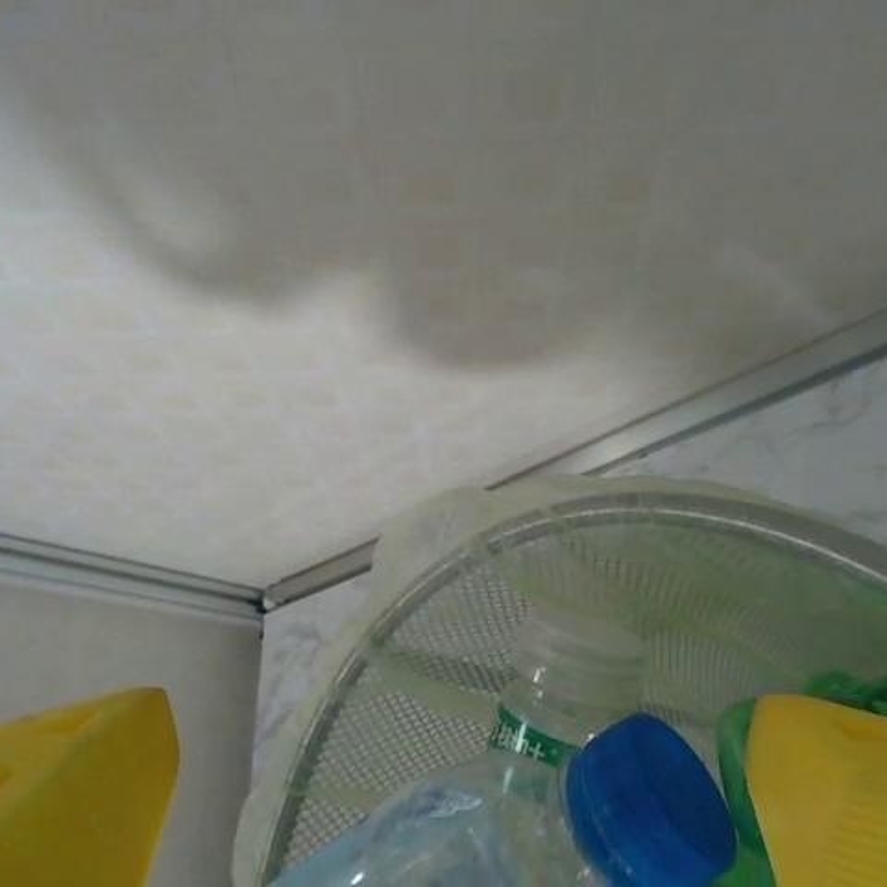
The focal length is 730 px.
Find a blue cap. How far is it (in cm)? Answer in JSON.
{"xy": [647, 801], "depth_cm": 13.4}
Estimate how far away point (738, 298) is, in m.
0.43
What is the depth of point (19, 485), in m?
0.61
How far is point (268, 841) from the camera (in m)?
0.24
